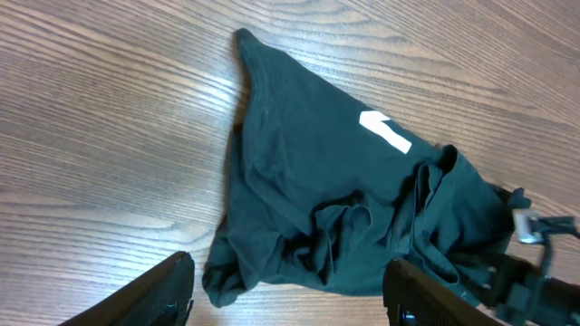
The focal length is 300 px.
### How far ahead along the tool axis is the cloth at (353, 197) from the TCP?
24.1 centimeters

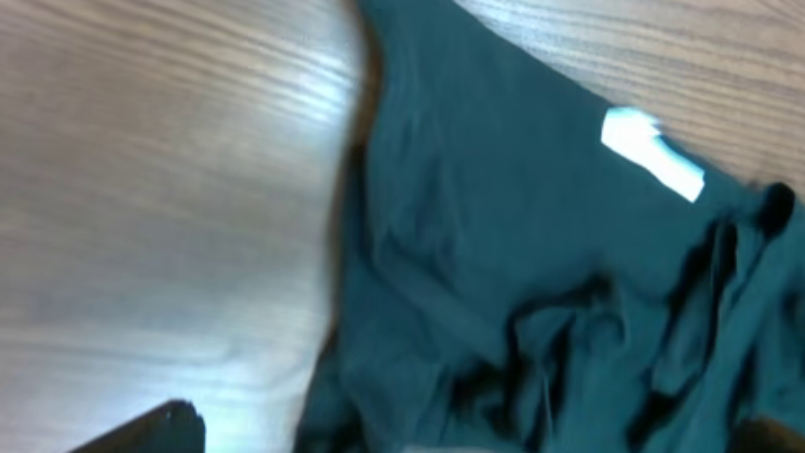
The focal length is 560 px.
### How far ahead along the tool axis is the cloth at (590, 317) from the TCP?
21.7 centimeters

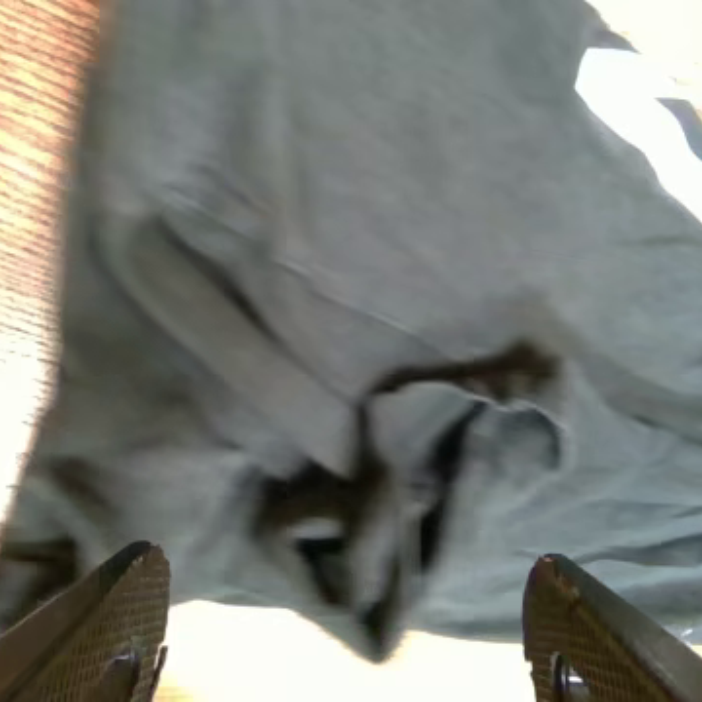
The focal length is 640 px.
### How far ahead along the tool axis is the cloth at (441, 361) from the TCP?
14.6 centimeters

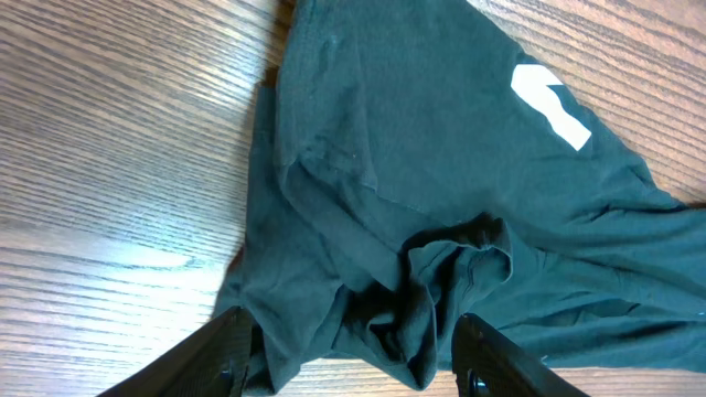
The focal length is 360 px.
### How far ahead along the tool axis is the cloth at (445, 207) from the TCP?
15.4 centimeters

